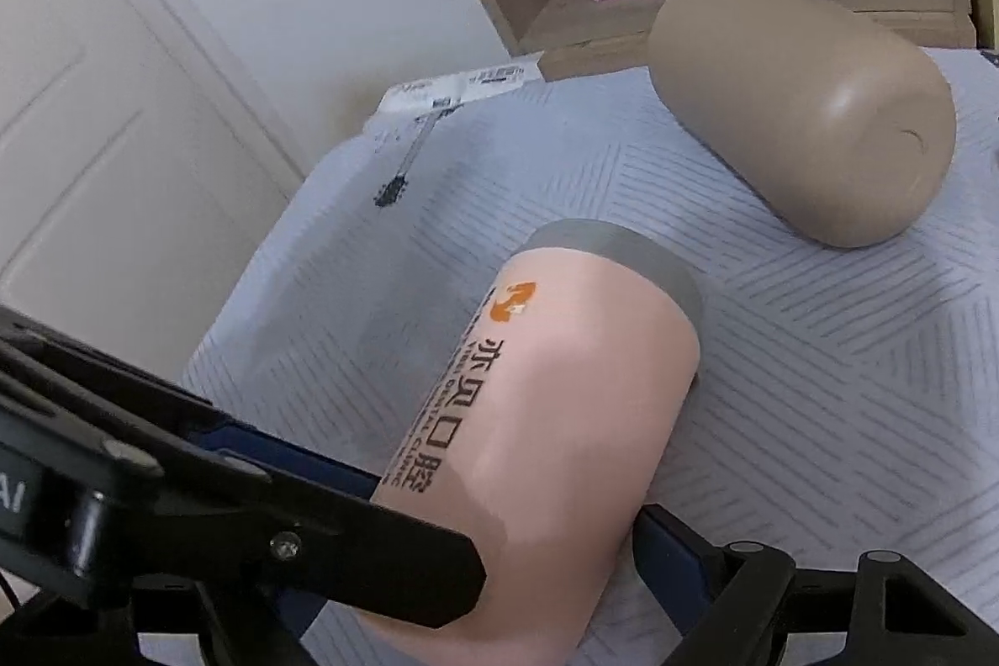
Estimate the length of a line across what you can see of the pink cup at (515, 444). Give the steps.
True span ~ 5.6 cm
Edges: (424, 403), (644, 502)
Apparent span = sqrt((644 - 424)**2 + (502 - 403)**2) = 241 px
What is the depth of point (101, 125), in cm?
98.1
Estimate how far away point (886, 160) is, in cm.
15.0
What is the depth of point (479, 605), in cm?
12.1
